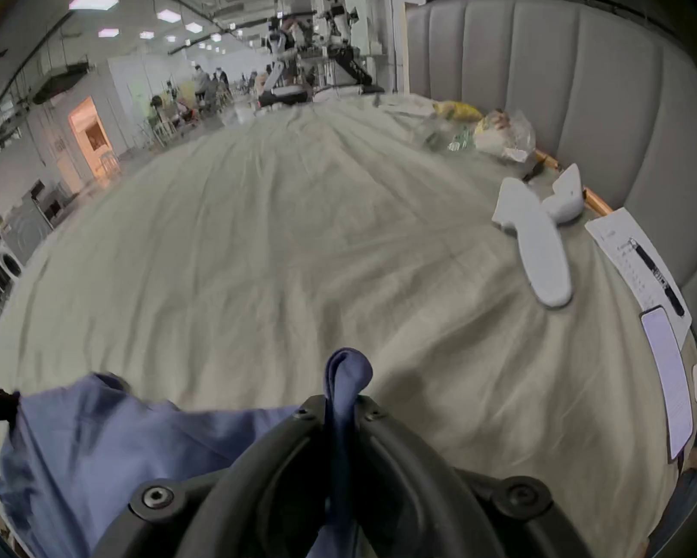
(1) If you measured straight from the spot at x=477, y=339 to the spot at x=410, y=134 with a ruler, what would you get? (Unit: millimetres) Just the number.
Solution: 365
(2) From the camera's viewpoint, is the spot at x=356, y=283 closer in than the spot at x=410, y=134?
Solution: Yes
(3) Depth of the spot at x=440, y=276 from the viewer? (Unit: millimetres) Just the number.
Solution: 176
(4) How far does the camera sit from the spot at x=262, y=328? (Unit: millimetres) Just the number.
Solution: 160
